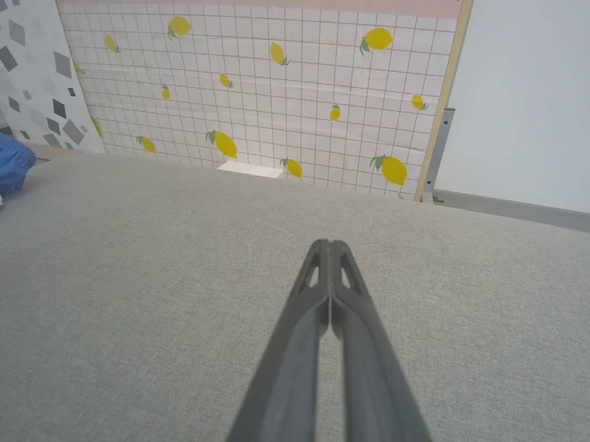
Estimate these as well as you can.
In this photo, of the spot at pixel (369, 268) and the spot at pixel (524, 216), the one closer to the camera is the spot at pixel (369, 268).
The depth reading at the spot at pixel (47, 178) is twenty inches.
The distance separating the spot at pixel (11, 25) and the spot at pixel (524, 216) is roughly seventy-six inches.
